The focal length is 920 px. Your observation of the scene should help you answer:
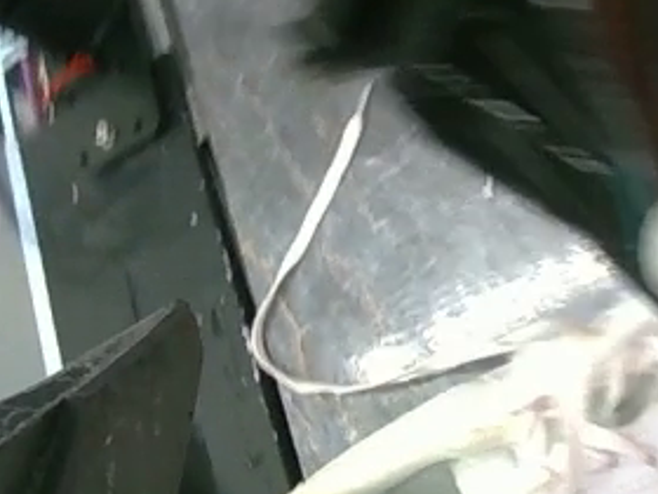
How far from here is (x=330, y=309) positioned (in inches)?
17.64

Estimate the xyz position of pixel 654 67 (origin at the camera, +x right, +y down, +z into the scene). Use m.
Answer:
(0.062, -0.034, 0.168)

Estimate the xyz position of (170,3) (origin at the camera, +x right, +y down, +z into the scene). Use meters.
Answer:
(-0.090, -0.141, 0.544)

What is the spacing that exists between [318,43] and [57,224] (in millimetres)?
384

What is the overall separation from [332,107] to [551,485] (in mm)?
252

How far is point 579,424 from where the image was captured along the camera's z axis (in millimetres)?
277

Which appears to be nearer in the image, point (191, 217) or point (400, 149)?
point (400, 149)

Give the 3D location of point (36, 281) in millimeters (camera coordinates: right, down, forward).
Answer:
(-163, 19, 549)

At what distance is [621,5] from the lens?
15.8 cm

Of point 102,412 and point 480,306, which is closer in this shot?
point 102,412

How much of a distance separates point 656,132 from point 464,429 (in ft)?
0.446

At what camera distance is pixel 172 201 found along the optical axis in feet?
1.673

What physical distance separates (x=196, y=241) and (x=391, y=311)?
123 mm

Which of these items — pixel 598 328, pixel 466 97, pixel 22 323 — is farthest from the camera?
pixel 22 323

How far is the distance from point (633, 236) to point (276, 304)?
0.292m

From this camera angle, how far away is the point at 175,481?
0.144 m

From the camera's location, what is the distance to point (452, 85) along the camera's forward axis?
19.8 centimetres

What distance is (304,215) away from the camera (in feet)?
1.532

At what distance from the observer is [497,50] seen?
18.3cm

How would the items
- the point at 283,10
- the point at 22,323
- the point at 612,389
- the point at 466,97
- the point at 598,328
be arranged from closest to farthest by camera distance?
the point at 466,97 < the point at 612,389 < the point at 598,328 < the point at 283,10 < the point at 22,323

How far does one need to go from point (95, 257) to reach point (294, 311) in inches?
5.28

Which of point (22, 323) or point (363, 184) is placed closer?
point (363, 184)

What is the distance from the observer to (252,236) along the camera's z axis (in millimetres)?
481
